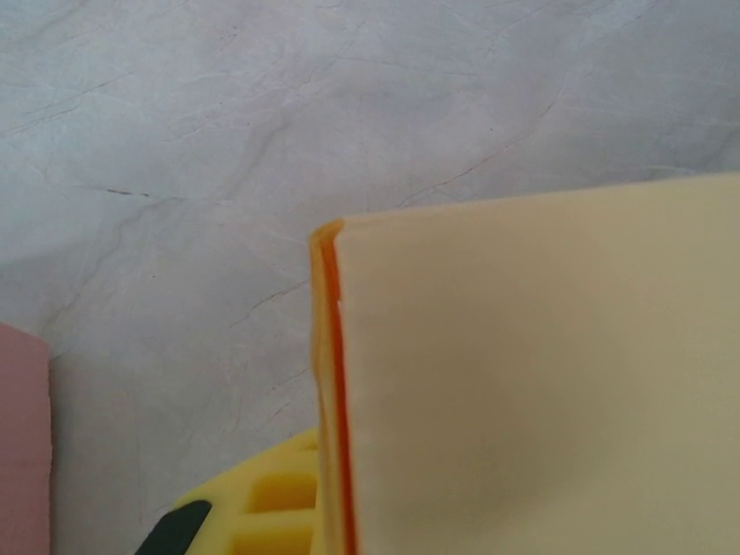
When point (60, 100) and point (106, 333) are compared by distance to the camera, the closer is point (106, 333).
The direct distance between point (102, 467) and point (522, 170) works out to 6.5 inches.
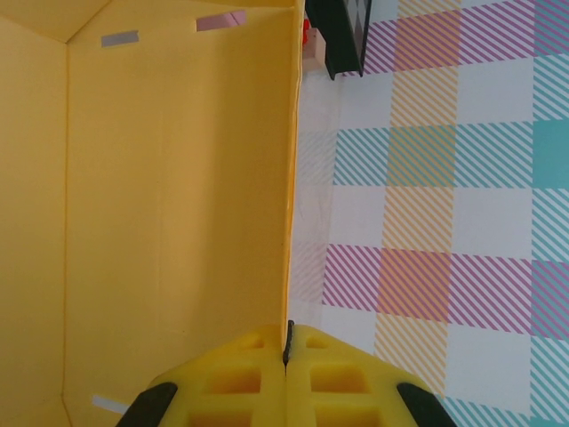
When point (558, 140) and point (252, 23) are compared by distance to the camera, the closer is point (252, 23).
The direct distance between point (224, 319) and point (491, 366) works out to 16.7 inches.
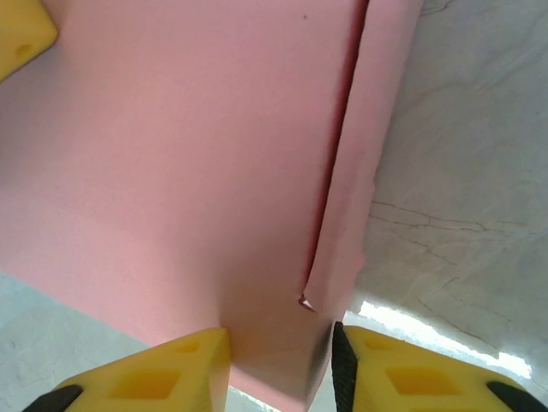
The direct distance between point (546, 92) and point (259, 53) works out to 2.6 inches.
